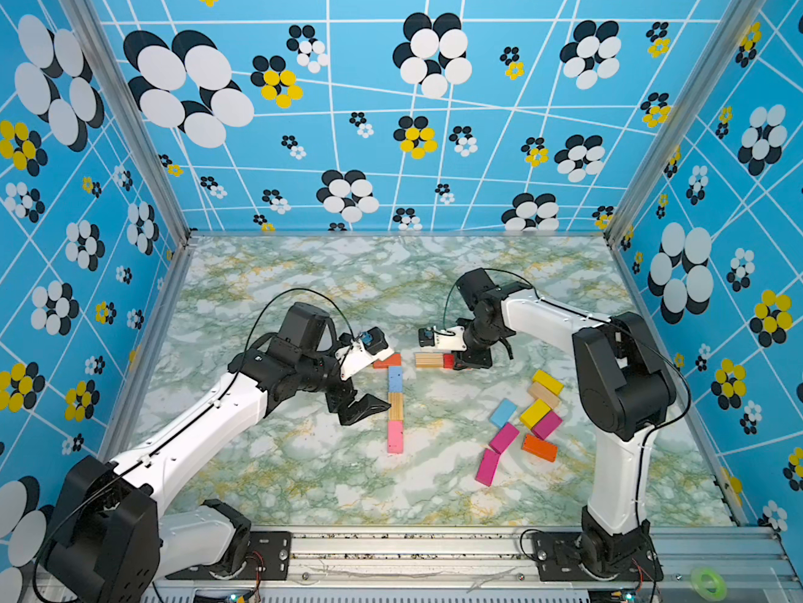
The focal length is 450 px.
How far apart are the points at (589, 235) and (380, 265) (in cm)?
58.8
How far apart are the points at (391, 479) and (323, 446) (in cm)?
14.3
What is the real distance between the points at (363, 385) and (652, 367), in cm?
55.5
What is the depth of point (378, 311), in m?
1.073
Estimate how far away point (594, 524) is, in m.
0.663
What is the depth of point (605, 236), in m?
1.247
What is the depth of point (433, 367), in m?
0.975
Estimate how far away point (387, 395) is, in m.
0.925
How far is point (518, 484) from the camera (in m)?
0.827
